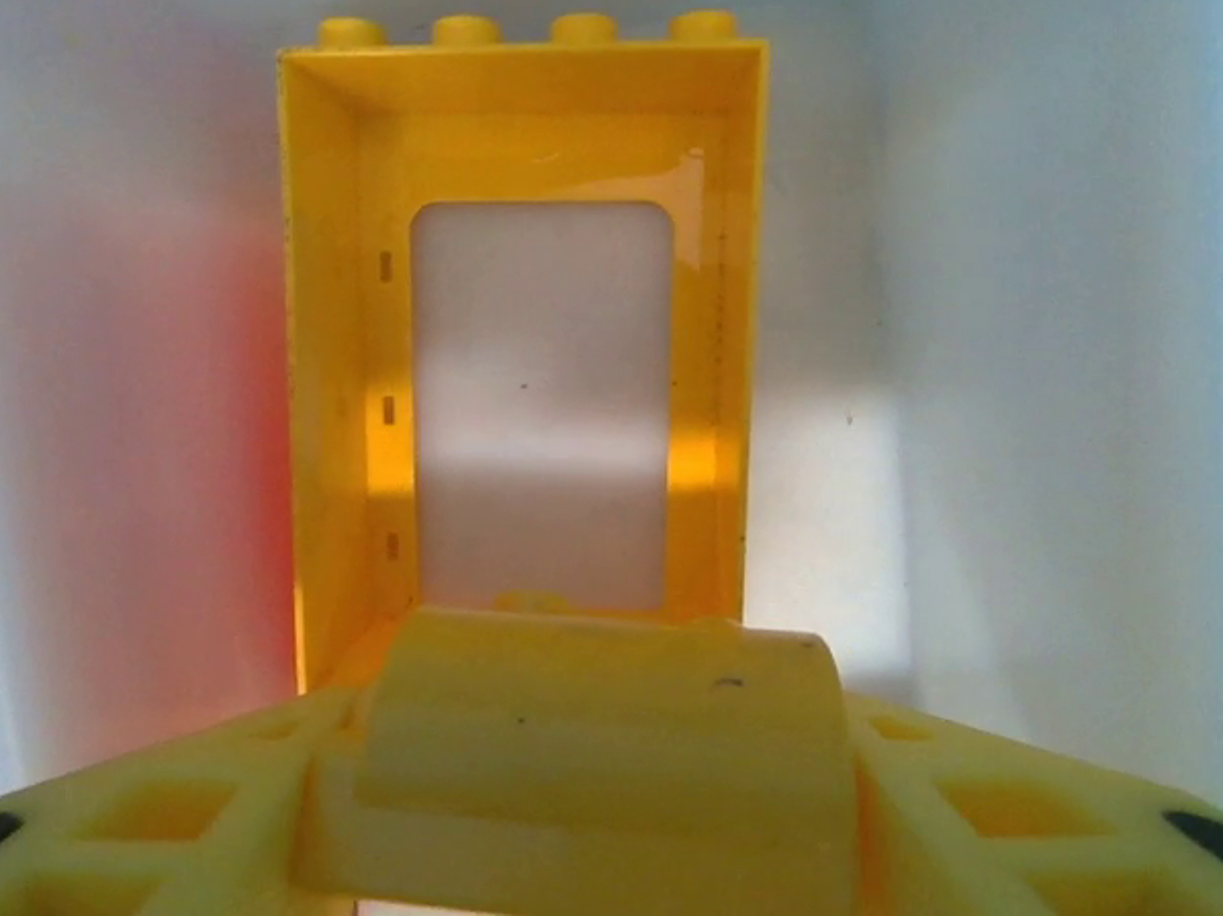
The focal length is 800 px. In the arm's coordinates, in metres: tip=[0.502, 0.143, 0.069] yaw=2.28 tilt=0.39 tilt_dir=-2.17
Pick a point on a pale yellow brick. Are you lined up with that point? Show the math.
Pale yellow brick: at (600, 722)
Where the gripper would land: (583, 730)
Error right in the image ≈ 0.004 m
Error up in the image ≈ 0.011 m
Image right, in the arm's axes = (cos(yaw), sin(yaw)) = (cos(2.28), sin(2.28)) = (-0.651, 0.759)
Image up, in the arm's axes = (-sin(yaw), cos(yaw)) = (-0.759, -0.651)
Move = error right × image right + error up × image up = 0.004 × (-0.651, 0.759) + 0.011 × (-0.759, -0.651) = (-0.011, -0.004) m
New position = tip + move = (0.502, 0.143) + (-0.011, -0.004) = (0.491, 0.139) m
Length of the move = √((-0.011)² + (-0.004)²) = 0.012 m
Lined up (within 0.02 m)? 0.012 < 0.02, so yes
